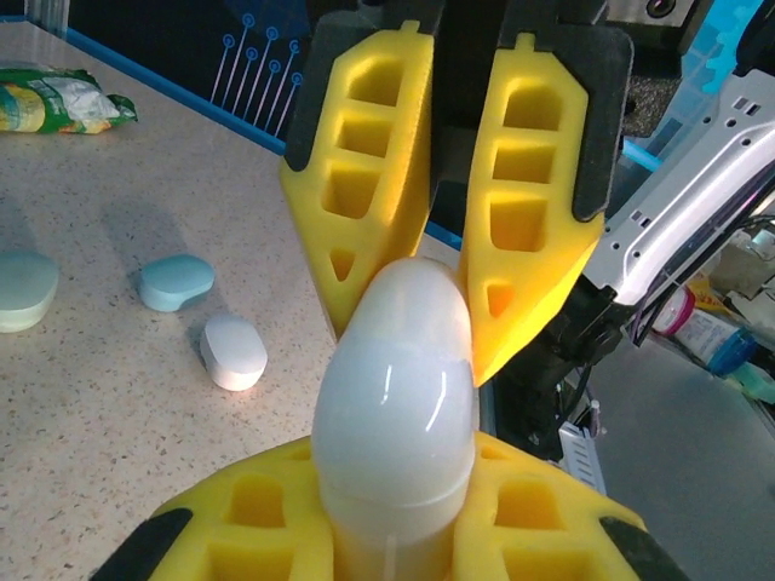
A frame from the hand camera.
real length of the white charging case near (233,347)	0.06 m
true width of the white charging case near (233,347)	0.04 m
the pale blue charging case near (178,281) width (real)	0.06 m
